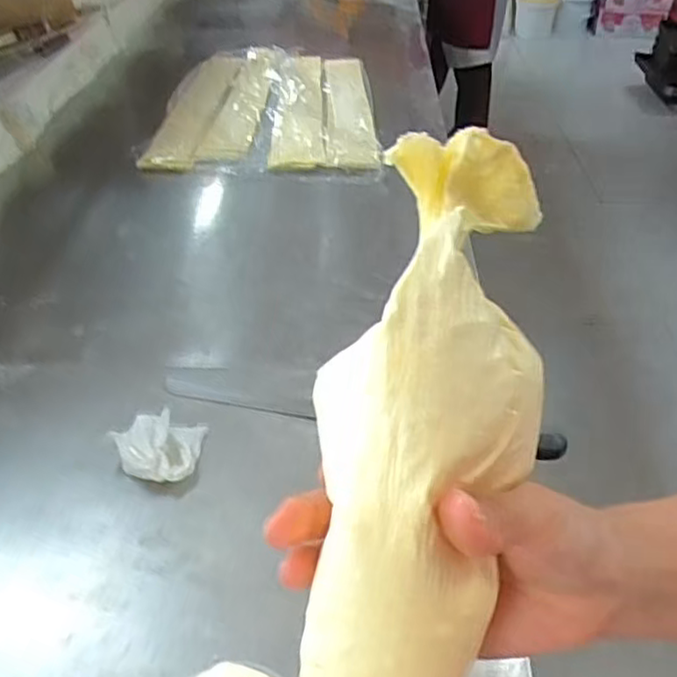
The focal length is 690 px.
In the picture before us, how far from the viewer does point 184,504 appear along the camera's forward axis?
0.630 meters

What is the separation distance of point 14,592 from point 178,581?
134 mm

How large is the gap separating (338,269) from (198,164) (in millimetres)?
404

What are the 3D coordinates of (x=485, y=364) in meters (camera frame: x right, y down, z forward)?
(0.049, 0.009, 0.228)

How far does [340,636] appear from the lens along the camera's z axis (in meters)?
0.227

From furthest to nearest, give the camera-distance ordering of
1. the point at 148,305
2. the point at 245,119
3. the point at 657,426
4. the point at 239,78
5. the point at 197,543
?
the point at 657,426
the point at 239,78
the point at 245,119
the point at 148,305
the point at 197,543

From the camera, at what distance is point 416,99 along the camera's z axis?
1.449 metres

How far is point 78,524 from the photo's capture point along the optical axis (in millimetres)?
607

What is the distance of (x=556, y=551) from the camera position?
24.7cm

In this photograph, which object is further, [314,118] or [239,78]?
[239,78]

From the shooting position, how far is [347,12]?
2195 mm

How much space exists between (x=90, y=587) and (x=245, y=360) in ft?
1.058

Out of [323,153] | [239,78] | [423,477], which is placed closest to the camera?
[423,477]

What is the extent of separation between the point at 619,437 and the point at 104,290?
1.701m

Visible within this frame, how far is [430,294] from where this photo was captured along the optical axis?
8.90 inches

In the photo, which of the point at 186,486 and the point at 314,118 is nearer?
the point at 186,486

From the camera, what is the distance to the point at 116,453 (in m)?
0.665

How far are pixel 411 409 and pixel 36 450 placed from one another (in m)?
0.578

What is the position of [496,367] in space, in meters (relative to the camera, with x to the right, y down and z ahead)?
(0.053, 0.010, 0.230)

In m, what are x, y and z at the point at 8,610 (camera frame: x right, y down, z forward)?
(-0.264, 0.218, 0.549)

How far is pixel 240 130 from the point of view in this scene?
1314 mm

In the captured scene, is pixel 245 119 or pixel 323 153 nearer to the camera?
pixel 323 153

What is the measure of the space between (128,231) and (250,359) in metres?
0.371
